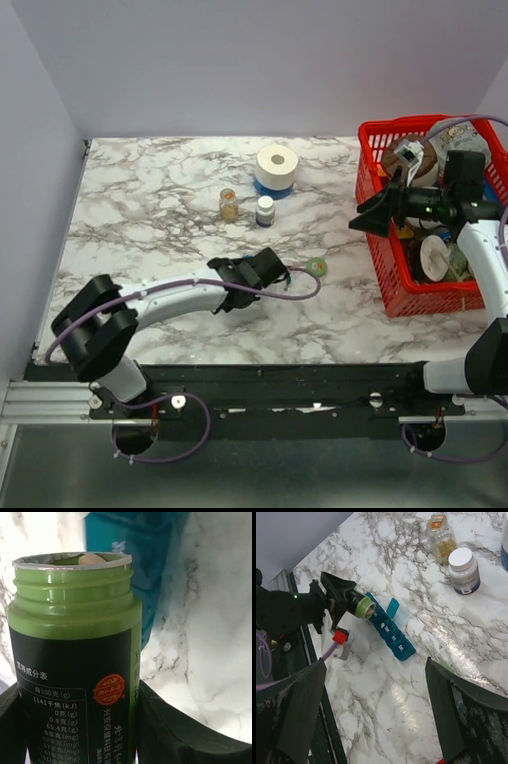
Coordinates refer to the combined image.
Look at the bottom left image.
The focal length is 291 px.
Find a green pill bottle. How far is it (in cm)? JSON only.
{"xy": [75, 680], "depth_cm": 9.6}
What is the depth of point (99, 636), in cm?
9.2
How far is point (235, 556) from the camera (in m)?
0.13
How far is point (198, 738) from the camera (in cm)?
7.3
